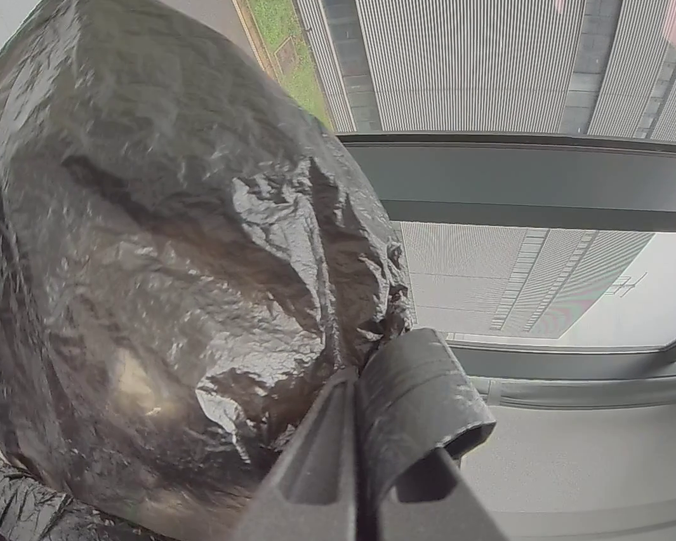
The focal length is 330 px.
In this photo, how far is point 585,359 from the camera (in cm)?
164.6

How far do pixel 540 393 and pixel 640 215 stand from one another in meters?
1.810

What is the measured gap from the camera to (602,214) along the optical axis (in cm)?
45.2

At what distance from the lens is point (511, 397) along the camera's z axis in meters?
1.919

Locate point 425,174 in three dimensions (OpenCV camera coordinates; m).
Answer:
(0.160, -0.171, 0.566)

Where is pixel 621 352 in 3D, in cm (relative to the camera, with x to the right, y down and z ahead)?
(163.0, 56.2, 154.6)

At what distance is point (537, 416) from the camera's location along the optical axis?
76.13 inches

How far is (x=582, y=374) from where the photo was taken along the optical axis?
1713 mm

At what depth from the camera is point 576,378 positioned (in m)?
1.734

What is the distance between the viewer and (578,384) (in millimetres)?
1720

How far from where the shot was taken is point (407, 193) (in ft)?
1.837

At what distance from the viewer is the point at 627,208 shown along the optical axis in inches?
16.92

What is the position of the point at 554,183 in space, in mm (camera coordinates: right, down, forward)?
(377, -139, 487)
